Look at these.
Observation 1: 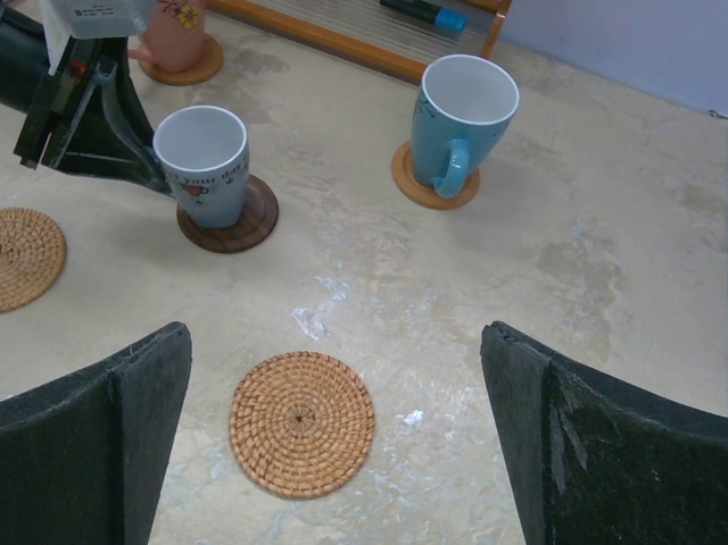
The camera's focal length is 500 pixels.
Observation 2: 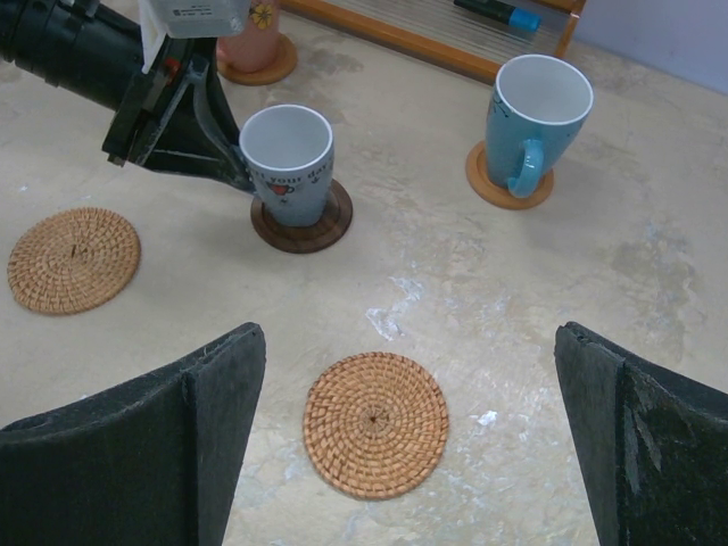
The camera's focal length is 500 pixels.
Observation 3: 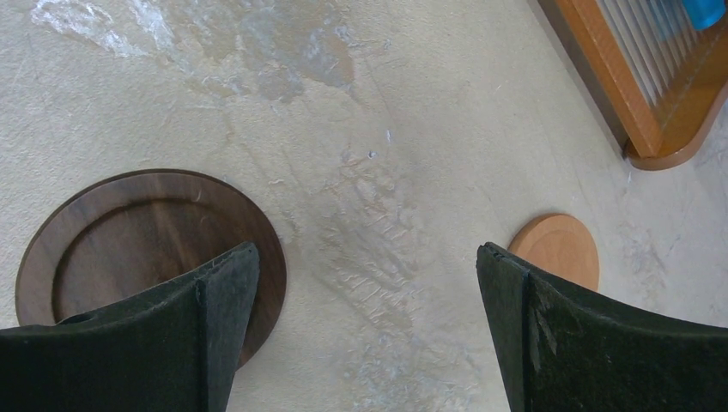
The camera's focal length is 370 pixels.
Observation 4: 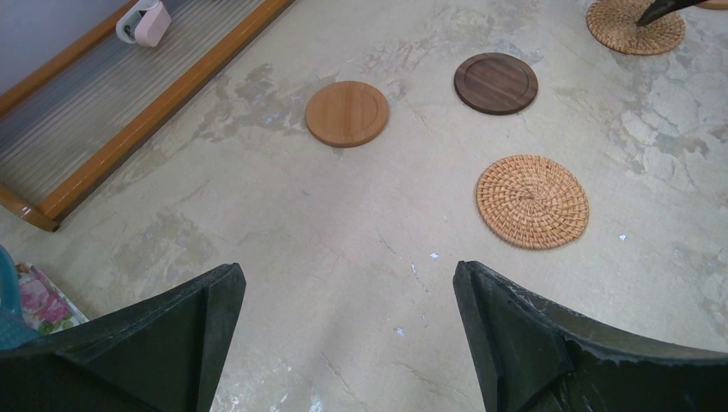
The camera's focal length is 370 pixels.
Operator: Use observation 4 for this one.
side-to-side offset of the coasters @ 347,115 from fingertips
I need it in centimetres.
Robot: left: 1.6 cm
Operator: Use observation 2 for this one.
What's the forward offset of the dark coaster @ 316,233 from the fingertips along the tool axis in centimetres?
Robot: roughly 22.1 cm
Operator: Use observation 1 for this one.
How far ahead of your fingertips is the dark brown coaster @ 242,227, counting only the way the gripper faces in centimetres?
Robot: roughly 22.7 cm
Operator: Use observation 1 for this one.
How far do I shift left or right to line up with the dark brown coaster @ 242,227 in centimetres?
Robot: left: 8.5 cm
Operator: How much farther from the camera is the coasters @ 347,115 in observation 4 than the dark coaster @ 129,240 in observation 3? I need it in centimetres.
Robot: 26.0 cm
